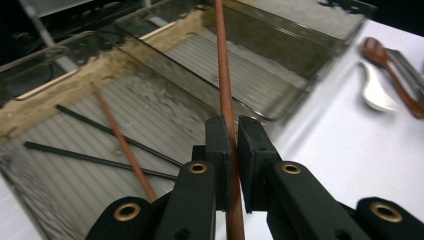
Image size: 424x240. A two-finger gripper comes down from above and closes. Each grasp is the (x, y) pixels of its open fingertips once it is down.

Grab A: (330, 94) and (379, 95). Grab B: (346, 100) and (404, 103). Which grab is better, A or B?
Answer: B

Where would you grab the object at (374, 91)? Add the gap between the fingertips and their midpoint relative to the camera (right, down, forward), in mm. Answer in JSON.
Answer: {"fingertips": [[352, 86], [383, 86]], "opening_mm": 51, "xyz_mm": [246, -53, 340]}

